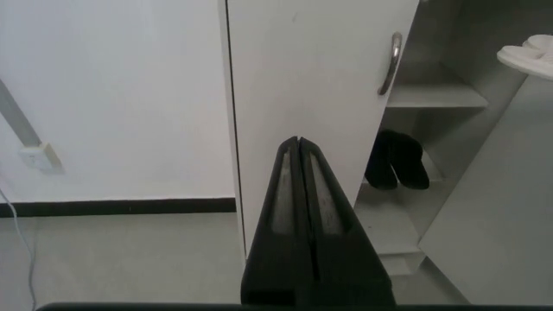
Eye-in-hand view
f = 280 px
Q1. Estimate, in the real 3D scene, the distance from pixel (107, 294) to pixel (214, 174). [cm]
A1. Approximately 49.3 cm.

Q2. i need the depth for pixel (386, 144)
[cm]
A2. Approximately 79.8 cm.

Q3. checking depth order, pixel (331, 155) or pixel (107, 294) nearer the camera?
A3. Pixel (331, 155).

